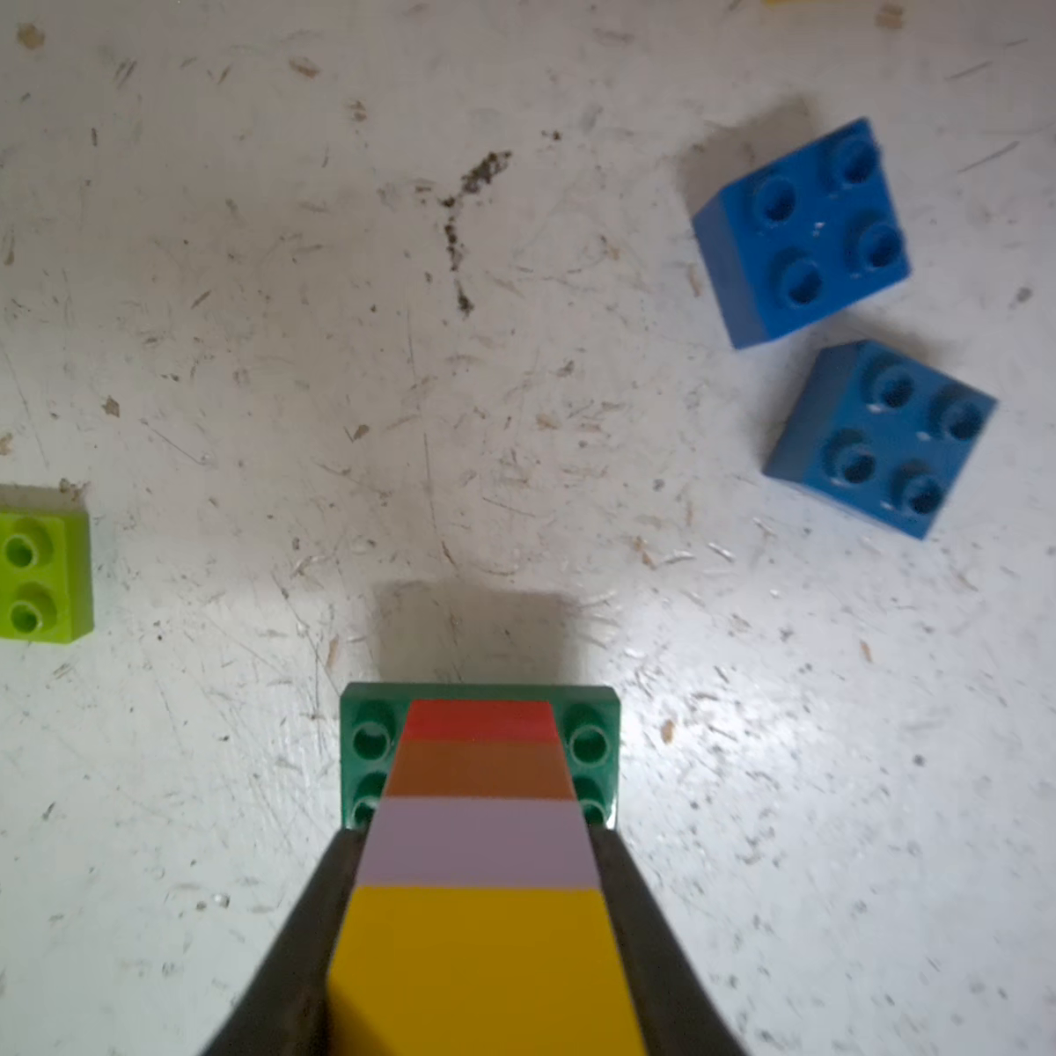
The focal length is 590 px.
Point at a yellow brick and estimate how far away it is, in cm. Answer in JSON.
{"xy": [481, 973], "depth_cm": 6.3}
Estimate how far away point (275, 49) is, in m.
0.136
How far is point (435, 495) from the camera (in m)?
0.152
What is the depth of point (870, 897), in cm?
16.6
